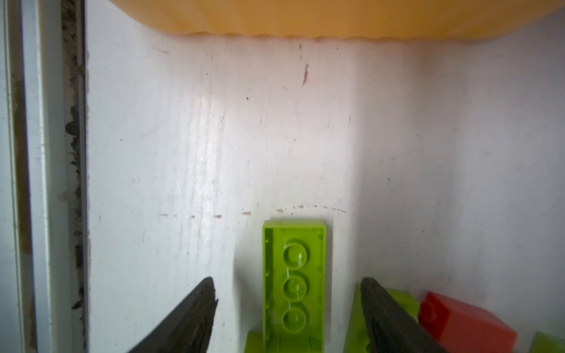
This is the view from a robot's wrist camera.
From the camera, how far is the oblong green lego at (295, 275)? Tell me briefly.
10.2 centimetres.
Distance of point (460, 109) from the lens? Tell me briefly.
10.8 centimetres, roughly.
